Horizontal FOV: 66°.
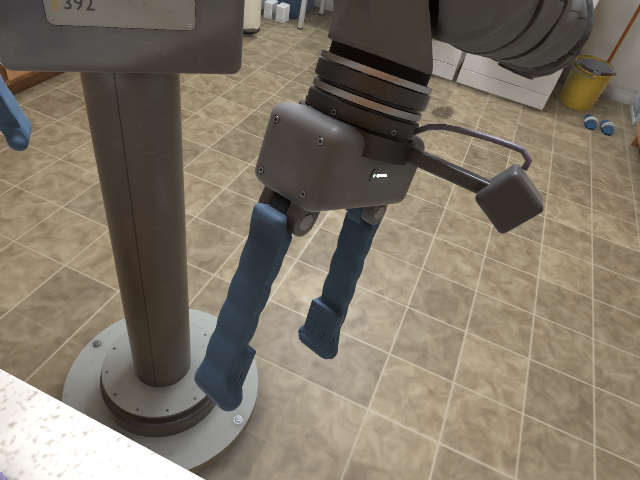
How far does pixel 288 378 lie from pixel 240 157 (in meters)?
1.203

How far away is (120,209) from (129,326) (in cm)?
38.1

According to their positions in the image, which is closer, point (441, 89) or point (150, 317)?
point (150, 317)

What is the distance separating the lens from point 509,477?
1.419 metres

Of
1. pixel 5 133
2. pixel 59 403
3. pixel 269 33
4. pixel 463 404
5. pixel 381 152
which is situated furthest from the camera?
pixel 269 33

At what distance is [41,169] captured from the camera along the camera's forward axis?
206.8cm

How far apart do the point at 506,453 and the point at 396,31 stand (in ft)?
5.055

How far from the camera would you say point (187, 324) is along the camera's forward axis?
1.217m

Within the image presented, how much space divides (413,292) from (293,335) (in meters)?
0.522

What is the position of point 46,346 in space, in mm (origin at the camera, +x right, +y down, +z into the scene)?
(-832, 324, 1487)

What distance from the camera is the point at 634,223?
248.3 cm

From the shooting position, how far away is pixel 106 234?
6.096 feet

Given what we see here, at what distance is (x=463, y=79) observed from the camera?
3.348 metres

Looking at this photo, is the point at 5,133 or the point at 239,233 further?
the point at 239,233

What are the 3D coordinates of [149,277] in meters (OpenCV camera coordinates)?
(-0.351, 0.077, 1.006)

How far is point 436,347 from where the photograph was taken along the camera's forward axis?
1.718 metres

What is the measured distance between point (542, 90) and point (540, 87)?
0.96 inches

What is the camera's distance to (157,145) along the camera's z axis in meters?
0.809

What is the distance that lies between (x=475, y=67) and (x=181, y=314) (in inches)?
112.15

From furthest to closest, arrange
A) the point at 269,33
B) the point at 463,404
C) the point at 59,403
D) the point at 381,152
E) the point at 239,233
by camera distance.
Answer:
the point at 269,33
the point at 239,233
the point at 463,404
the point at 59,403
the point at 381,152

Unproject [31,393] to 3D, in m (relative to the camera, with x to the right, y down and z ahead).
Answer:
(-0.302, 0.161, 0.512)

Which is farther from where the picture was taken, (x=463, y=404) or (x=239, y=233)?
(x=239, y=233)

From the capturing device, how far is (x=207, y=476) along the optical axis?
1292mm
